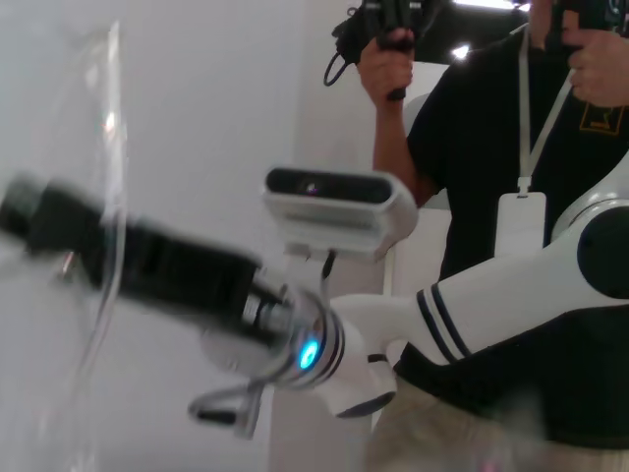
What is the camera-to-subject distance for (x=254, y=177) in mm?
715

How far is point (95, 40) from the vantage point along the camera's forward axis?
0.679m

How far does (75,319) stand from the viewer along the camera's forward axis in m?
0.681

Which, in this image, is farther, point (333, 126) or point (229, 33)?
point (333, 126)

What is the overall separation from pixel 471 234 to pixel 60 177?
0.559 m

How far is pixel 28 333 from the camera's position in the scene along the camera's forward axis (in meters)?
0.671

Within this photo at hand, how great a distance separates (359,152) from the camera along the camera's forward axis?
5.187ft

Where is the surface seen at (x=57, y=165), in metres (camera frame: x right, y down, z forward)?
(-0.281, -0.082, 0.677)

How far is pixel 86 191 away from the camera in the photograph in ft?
2.225

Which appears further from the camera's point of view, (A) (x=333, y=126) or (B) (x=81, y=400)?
(A) (x=333, y=126)

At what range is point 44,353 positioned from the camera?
676mm

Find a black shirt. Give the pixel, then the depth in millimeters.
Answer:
[511, 147], 828 millimeters

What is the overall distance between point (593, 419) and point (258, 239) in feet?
1.578

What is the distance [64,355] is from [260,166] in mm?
310

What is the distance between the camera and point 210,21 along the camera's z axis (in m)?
0.699

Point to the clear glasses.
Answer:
(106,167)

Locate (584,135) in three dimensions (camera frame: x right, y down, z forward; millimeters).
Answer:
(346, -130, 758)

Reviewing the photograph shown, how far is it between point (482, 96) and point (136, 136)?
1.587 feet
